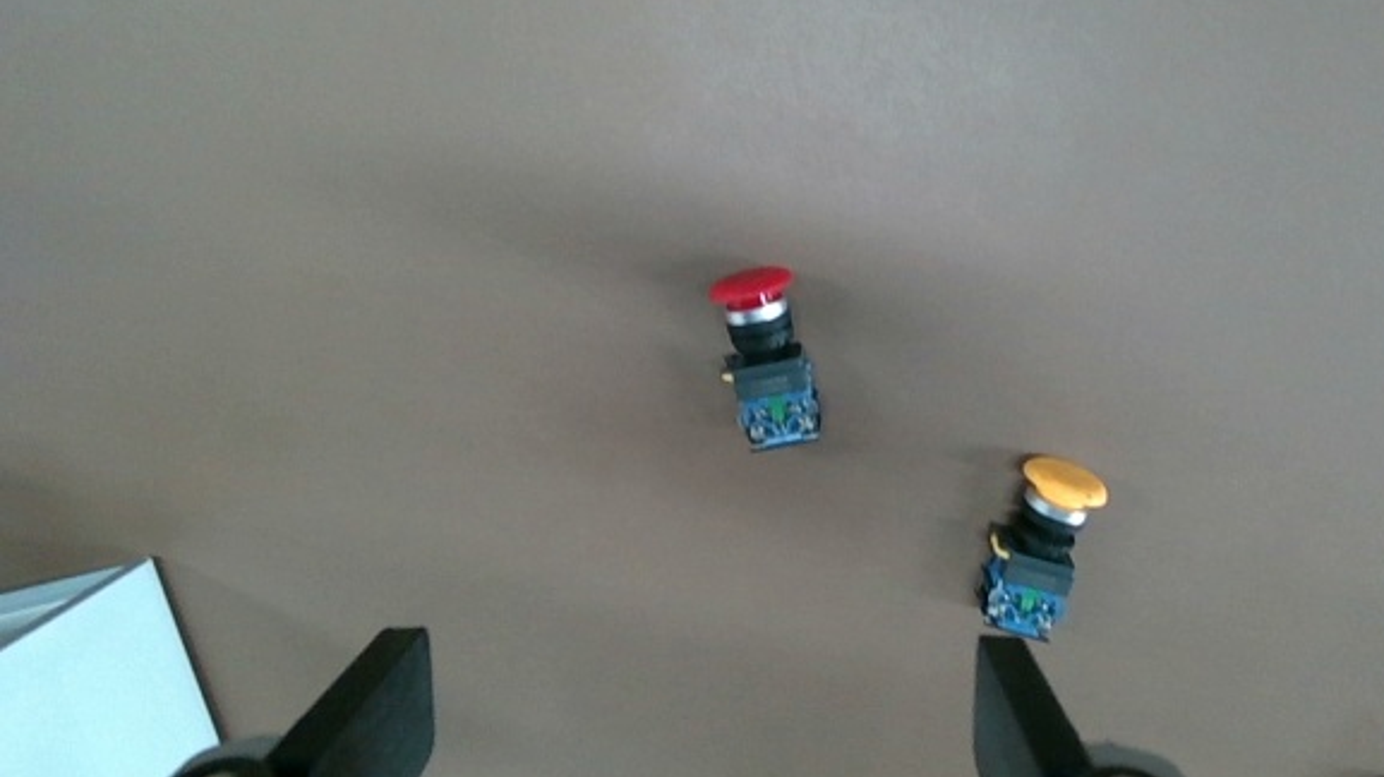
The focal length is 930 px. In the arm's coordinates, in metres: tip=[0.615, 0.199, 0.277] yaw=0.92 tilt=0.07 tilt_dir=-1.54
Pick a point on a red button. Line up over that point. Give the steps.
Red button: at (761, 356)
Going straight down, the gripper lands at: (776, 362)
Gap right in the image ≈ -0.007 m
Gap up in the image ≈ 0.001 m
Image right, in the arm's axes = (cos(yaw), sin(yaw)) = (cos(0.92), sin(0.92)) = (0.606, 0.796)
Image up, in the arm's axes = (-sin(yaw), cos(yaw)) = (-0.796, 0.606)
Move = gap right × image right + gap up × image up = -0.007 × (0.606, 0.796) + 0.001 × (-0.796, 0.606) = (-0.005, -0.005) m
Target = tip + move = (0.615, 0.199) + (-0.005, -0.005) = (0.610, 0.194) m
Distance to move = √((-0.005)² + (-0.005)²) = 0.007 m
Lined up before the move (within 0.02 m)? 0.007 < 0.02, so yes
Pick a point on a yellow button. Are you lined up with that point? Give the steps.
Yellow button: at (1046, 547)
Going straight down, the gripper lands at: (776, 362)
Gap right in the image ≈ 0.124 m
Gap up in the image ≈ -0.090 m
Image right, in the arm's axes = (cos(yaw), sin(yaw)) = (cos(0.92), sin(0.92)) = (0.606, 0.796)
Image up, in the arm's axes = (-sin(yaw), cos(yaw)) = (-0.796, 0.606)
Move = gap right × image right + gap up × image up = 0.124 × (0.606, 0.796) + (-0.090) × (-0.796, 0.606) = (0.147, 0.044) m
Target = tip + move = (0.615, 0.199) + (0.147, 0.044) = (0.762, 0.243) m
Distance to move = √(0.147² + 0.044²) = 0.153 m
Lined up (within 0.02 m)? 0.153 ≥ 0.02, so no
